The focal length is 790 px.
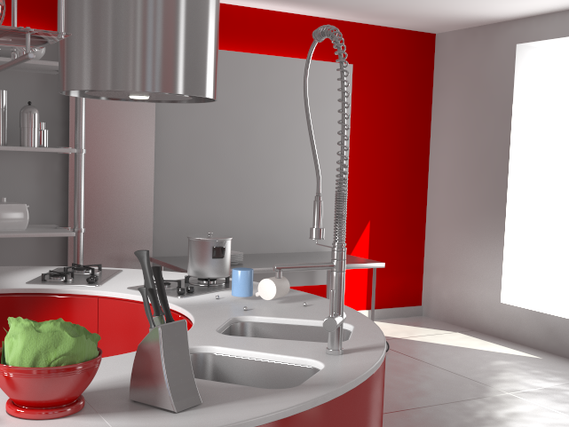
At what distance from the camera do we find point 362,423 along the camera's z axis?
2.01 m

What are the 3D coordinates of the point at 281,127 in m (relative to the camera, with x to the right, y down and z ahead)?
(-0.02, -0.67, 6.14)

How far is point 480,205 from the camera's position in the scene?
669 centimetres

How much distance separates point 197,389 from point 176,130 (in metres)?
4.16

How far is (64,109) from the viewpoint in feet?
17.4

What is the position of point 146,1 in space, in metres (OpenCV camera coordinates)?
(-0.51, -0.79, 2.95)

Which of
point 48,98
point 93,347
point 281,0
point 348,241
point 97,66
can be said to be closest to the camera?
point 93,347

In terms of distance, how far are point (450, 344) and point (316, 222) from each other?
167 inches

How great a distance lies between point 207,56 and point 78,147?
84.9 inches

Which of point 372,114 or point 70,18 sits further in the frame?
point 372,114

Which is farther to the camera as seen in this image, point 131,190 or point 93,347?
point 131,190

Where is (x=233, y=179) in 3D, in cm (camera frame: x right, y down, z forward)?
(-38, -25, 597)

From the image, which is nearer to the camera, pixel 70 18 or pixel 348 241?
pixel 70 18

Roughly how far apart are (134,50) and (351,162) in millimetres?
4062

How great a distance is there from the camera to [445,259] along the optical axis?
7083 millimetres

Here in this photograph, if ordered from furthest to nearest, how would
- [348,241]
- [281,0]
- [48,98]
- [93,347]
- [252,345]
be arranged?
[348,241], [281,0], [48,98], [252,345], [93,347]

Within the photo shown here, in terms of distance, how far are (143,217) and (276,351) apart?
353 cm

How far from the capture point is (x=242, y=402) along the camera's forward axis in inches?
68.1

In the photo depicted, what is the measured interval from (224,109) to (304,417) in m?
4.35

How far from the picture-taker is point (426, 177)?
7.27 metres

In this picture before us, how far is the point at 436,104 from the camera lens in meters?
7.19

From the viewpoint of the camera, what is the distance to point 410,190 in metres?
7.19

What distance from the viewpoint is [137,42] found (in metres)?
2.96
